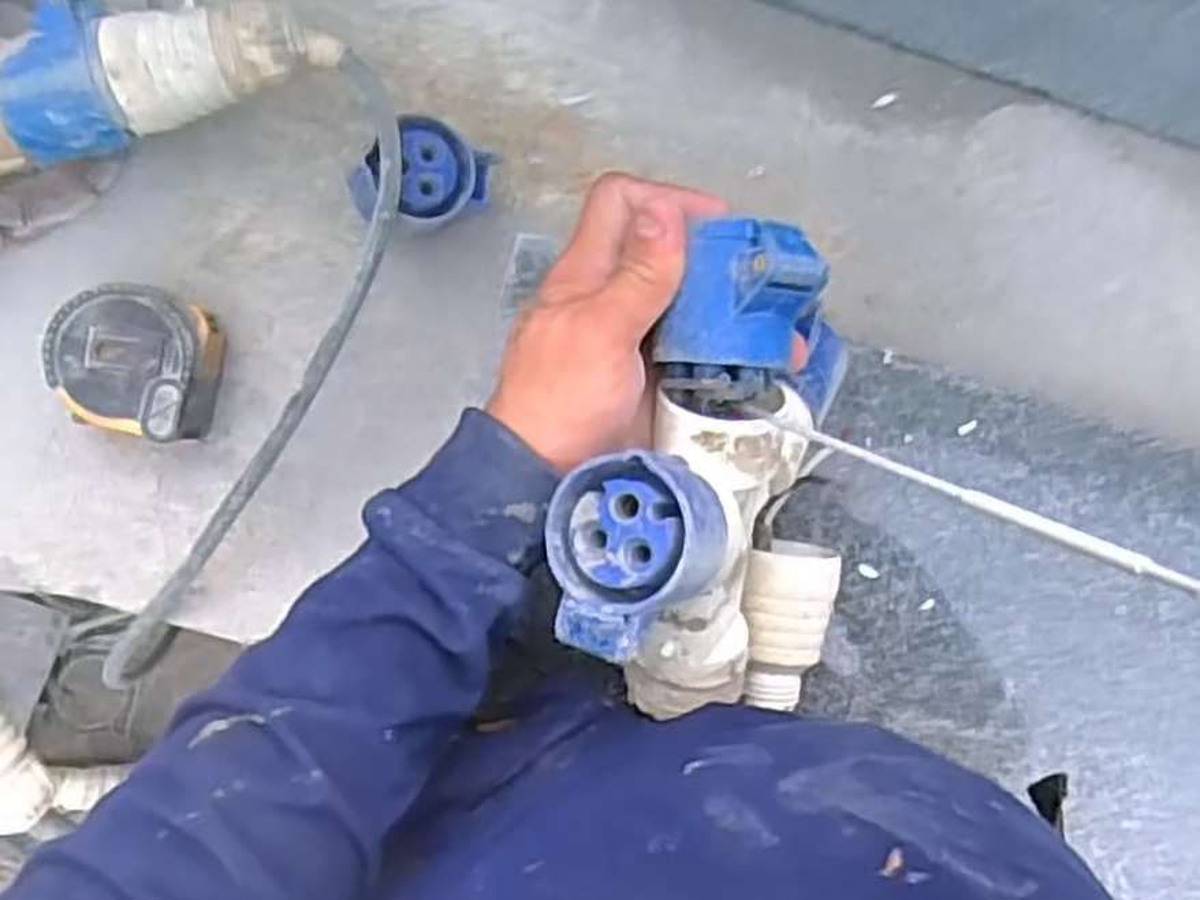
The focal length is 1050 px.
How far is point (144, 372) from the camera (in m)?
0.467
